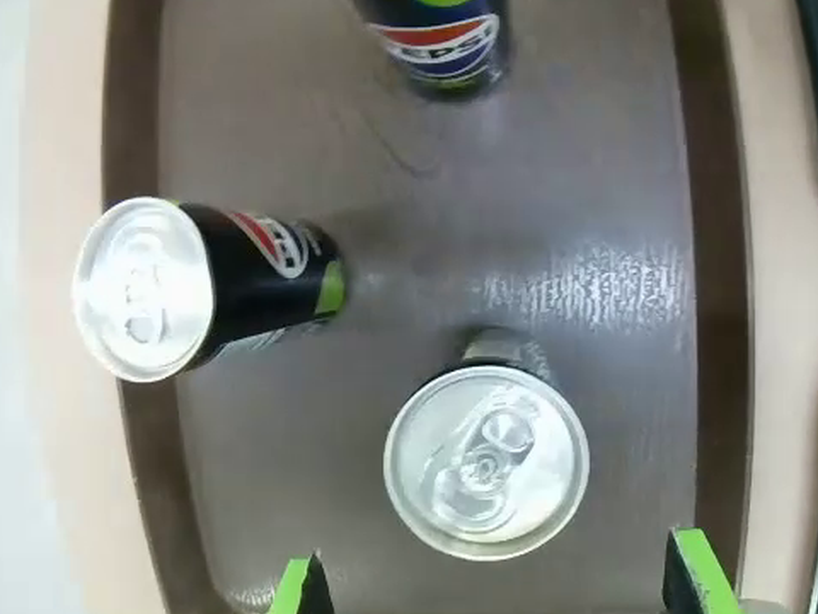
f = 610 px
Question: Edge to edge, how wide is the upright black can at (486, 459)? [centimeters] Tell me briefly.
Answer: Looks like 5.2 cm.

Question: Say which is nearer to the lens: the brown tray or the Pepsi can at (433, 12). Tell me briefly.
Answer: The Pepsi can, I think.

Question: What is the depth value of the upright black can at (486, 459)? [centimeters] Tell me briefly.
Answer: 15.2 cm from the camera.

